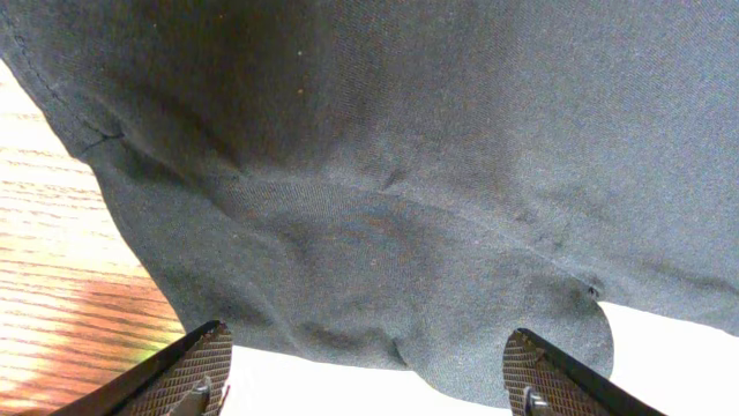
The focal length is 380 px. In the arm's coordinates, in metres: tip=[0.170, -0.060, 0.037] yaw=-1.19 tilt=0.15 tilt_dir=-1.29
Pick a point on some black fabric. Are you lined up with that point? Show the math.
Black fabric: at (404, 173)
Spot straight below the gripper: (351, 248)
Gap right in the picture ≈ 0.018 m
Gap up in the picture ≈ 0.028 m
Picture right, in the arm's axes = (cos(yaw), sin(yaw)) = (cos(-1.19), sin(-1.19)) = (0.372, -0.928)
Picture up, in the arm's axes = (-sin(yaw), cos(yaw)) = (0.928, 0.372)
Move = gap right * picture right + gap up * picture up = 0.018 * (0.372, -0.928) + 0.028 * (0.928, 0.372) = (0.033, -0.006) m
Goal = tip + move = (0.170, -0.060) + (0.033, -0.006) = (0.203, -0.066) m
Distance to move = sqrt(0.033^2 + (-0.006)^2) = 0.034 m
Lined up (within 0.02 m)? 0.034 >= 0.02, so no
